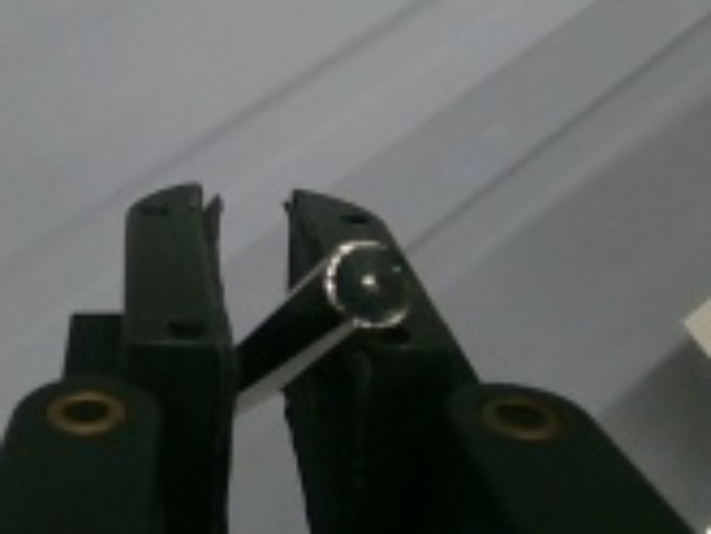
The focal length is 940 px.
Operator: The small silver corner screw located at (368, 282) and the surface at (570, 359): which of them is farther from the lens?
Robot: The surface at (570, 359) is the farther one.
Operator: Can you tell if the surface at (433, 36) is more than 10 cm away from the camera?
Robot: Yes
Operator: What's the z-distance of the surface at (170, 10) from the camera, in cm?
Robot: Maybe 20.1 cm.
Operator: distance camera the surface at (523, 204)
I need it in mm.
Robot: Close to 203 mm.
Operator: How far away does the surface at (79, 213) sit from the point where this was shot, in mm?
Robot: About 178 mm from the camera.
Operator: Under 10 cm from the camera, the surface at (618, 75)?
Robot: No
